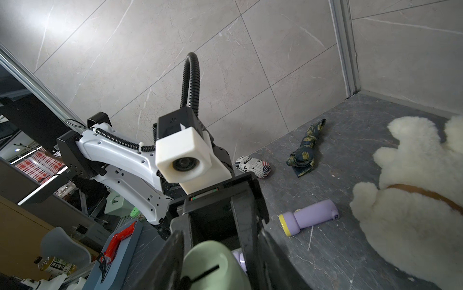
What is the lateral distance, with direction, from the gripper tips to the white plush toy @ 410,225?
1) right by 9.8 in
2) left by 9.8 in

1) right by 9.8 in

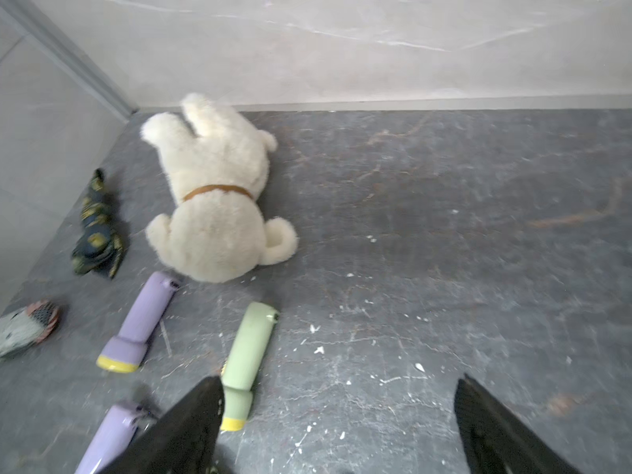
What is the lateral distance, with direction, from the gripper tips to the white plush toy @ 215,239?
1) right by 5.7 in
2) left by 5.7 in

2) left by 5.7 in

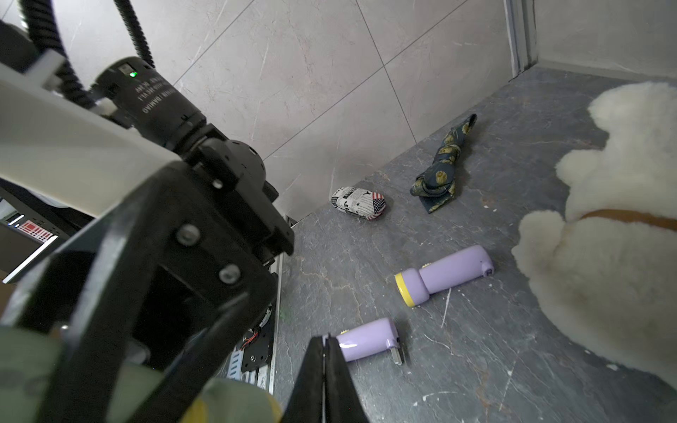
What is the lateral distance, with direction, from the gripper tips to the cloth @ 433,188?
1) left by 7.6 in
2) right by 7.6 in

2) right by 7.6 in

